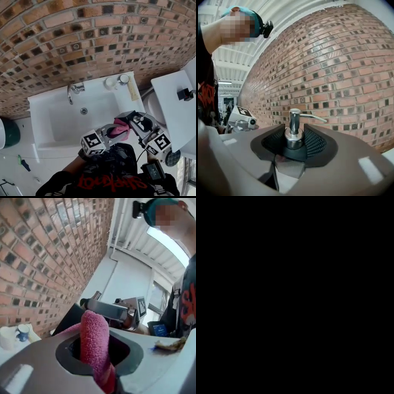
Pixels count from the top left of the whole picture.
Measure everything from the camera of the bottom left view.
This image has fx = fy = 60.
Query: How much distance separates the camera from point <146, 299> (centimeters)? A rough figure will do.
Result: 124
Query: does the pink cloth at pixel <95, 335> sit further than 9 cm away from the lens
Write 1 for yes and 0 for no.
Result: 0
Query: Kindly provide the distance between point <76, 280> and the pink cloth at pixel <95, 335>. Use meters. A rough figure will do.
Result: 0.87
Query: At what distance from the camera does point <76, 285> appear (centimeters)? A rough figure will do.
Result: 89
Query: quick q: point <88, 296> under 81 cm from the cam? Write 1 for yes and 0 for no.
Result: 0
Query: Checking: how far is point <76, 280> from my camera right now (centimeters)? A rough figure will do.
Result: 85
